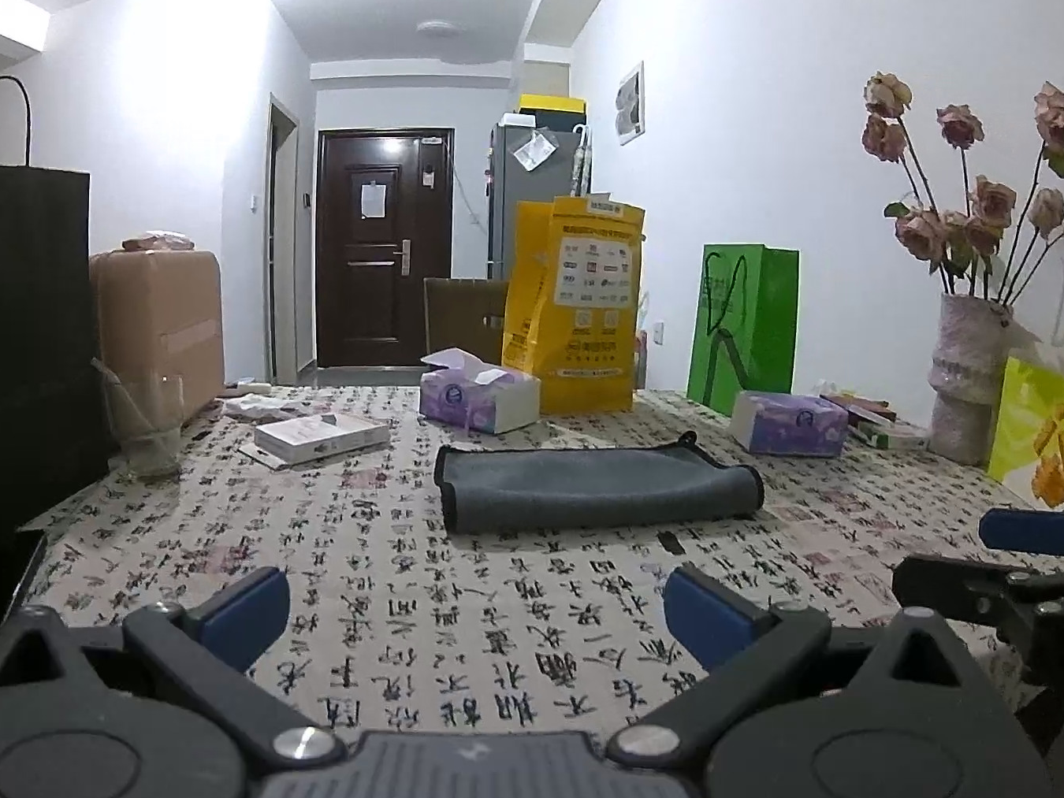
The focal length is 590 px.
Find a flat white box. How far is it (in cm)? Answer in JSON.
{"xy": [319, 437], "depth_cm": 63.2}
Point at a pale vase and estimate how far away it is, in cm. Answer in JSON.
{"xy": [965, 376], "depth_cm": 61.7}
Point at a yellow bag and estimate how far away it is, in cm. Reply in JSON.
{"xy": [571, 304], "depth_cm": 78.5}
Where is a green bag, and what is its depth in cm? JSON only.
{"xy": [745, 328], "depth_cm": 82.1}
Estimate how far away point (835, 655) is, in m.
0.078
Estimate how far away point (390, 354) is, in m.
5.052
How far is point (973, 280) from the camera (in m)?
0.583
